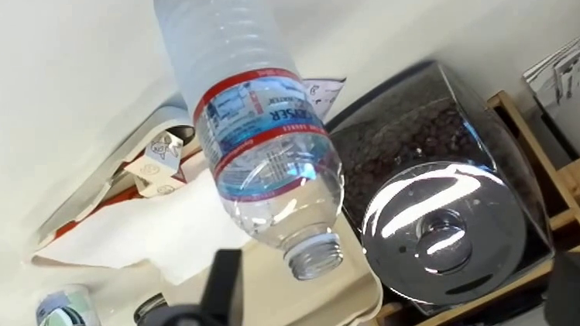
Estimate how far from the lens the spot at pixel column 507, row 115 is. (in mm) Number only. 615
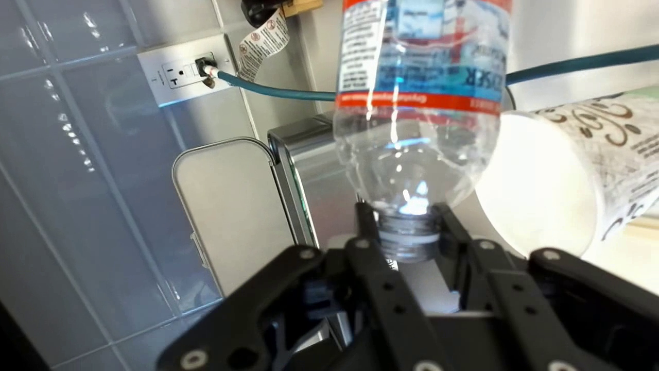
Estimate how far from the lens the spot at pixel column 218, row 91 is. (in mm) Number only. 516
